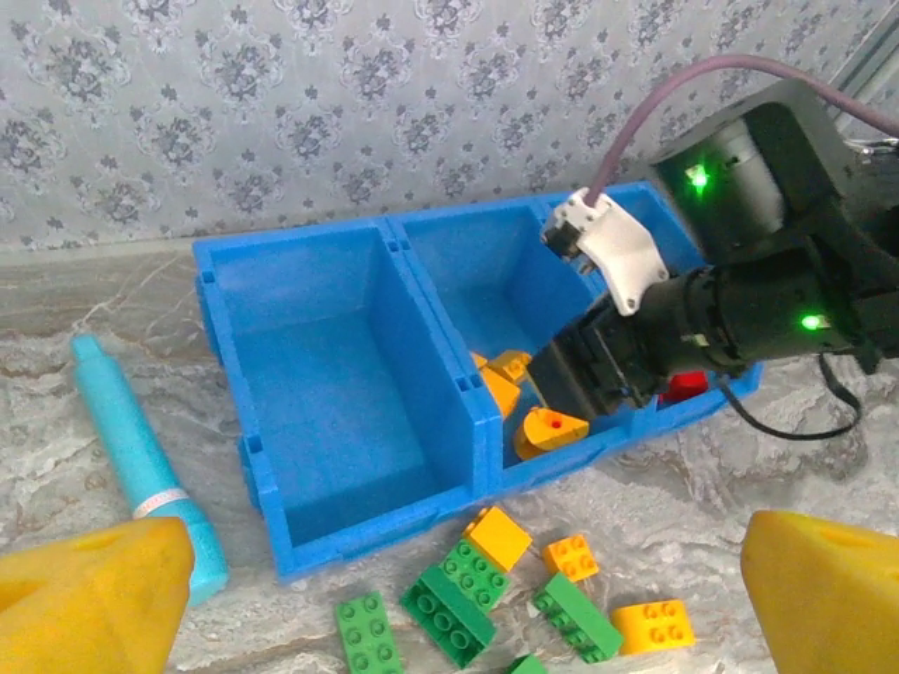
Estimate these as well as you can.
Relative to my fingers, the blue tray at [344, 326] is on my left.
Measured along the approach axis, the fingertips are short of the blue tray by 0.41 meters.
Ignoring sideways offset, the teal tube is ahead of the fingertips along the approach axis by 0.22 meters.
For a straight-on approach to the orange-yellow brick at [656, 625], shift the end effector 0.15 meters right and 0.30 meters down.
In the left-right direction, the orange lego at [569, 555] is displaced from the claw by 0.08 meters right.
To line up with the teal tube, the gripper must shift left.
